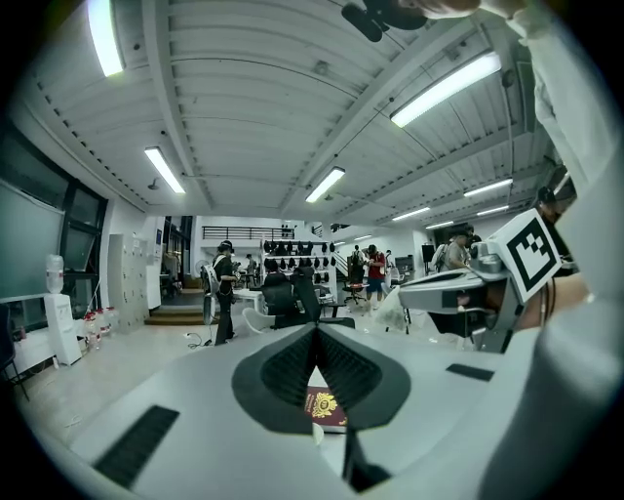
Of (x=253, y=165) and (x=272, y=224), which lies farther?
(x=272, y=224)

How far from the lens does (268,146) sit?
1803 millimetres

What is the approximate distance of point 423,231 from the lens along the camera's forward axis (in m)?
4.619

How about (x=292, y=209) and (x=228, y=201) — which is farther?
(x=292, y=209)

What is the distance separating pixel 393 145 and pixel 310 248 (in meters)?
2.867

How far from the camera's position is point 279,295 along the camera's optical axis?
2.239 meters

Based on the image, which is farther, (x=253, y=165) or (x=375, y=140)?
(x=253, y=165)

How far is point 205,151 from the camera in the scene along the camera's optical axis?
5.345 feet

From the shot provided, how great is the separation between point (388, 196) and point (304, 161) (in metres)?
2.484

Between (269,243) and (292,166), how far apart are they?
179.9 centimetres

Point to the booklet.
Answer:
(325, 409)

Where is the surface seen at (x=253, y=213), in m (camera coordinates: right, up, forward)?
(-1.659, 1.075, 3.869)

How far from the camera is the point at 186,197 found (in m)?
2.745

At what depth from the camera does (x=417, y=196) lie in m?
3.420

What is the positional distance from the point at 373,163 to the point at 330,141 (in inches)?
40.99

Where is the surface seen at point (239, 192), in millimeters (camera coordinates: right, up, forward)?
(-1657, 1339, 3006)

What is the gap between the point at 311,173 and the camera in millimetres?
2306

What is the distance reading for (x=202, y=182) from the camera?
2295 mm
